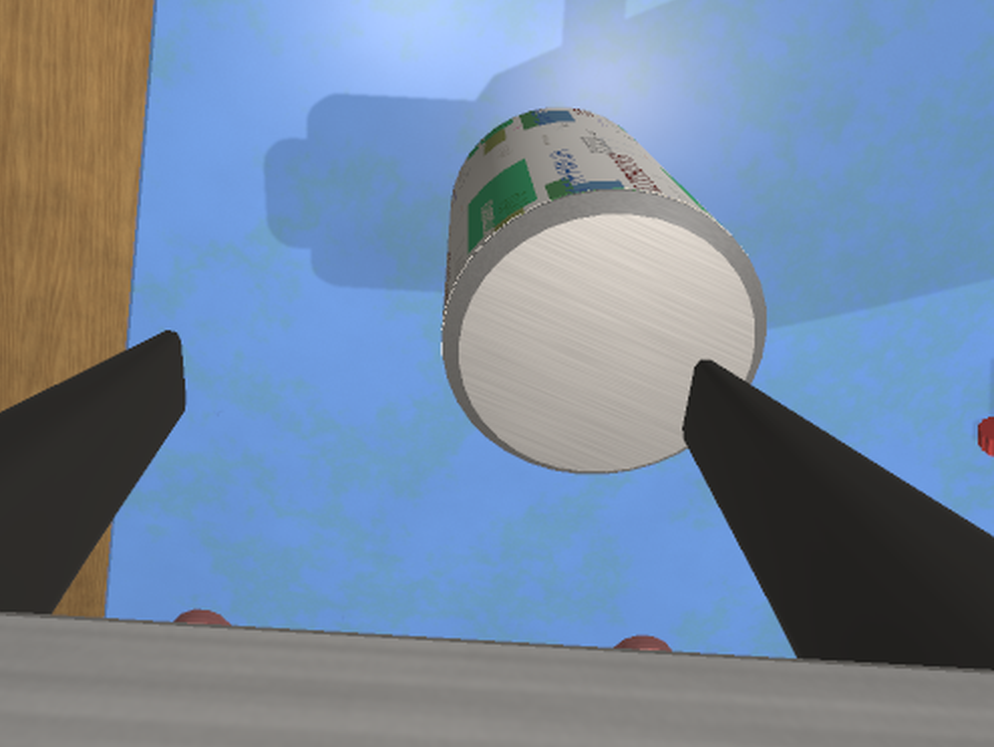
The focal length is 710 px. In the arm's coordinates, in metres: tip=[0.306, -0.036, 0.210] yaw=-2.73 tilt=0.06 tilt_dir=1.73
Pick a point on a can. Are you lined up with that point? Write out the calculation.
Can: at (586, 294)
Where the gripper would land: (450, 190)
Error right in the image ~ 0.032 m
Error up in the image ~ 0.010 m (as if seen from straight overhead; perspective puts the point's pixel below the landing spot)
Image right, in the arm's axes = (cos(yaw), sin(yaw)) = (cos(-2.73), sin(-2.73)) = (-0.916, -0.400)
Image up, in the arm's axes = (-sin(yaw), cos(yaw)) = (0.400, -0.916)
Move = error right * image right + error up * image up = 0.032 * (-0.916, -0.400) + 0.010 * (0.400, -0.916) = (-0.025, -0.022) m
New position = tip + move = (0.306, -0.036) + (-0.025, -0.022) = (0.281, -0.058) m
Length of the move = sqrt((-0.025)**2 + (-0.022)**2) = 0.033 m
Lined up (within 0.02 m)? 0.033 >= 0.02, so no
